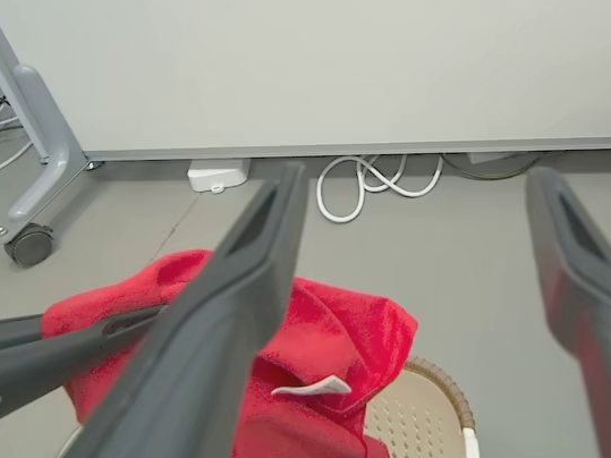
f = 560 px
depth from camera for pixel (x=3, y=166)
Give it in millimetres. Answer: Pixel (x=3, y=166) is at a depth of 1190 mm.
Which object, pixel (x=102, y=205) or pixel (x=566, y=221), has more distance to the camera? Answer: Of pixel (x=102, y=205) and pixel (x=566, y=221), the more distant from the viewpoint is pixel (x=102, y=205).
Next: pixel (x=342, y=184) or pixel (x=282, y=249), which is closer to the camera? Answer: In the comparison between pixel (x=342, y=184) and pixel (x=282, y=249), the closer to the camera is pixel (x=282, y=249).
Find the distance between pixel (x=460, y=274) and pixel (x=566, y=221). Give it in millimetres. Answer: A straight line from pixel (x=460, y=274) to pixel (x=566, y=221) would be 631 mm long.
